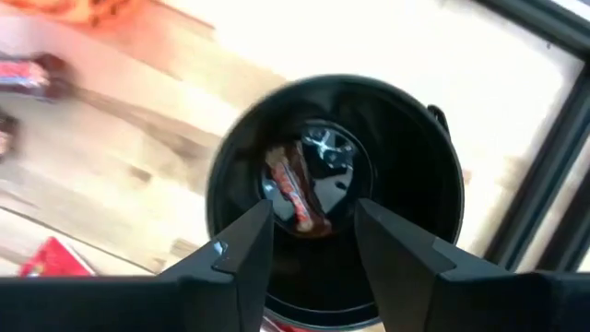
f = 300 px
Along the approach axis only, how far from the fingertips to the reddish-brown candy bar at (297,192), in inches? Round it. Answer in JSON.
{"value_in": 5}
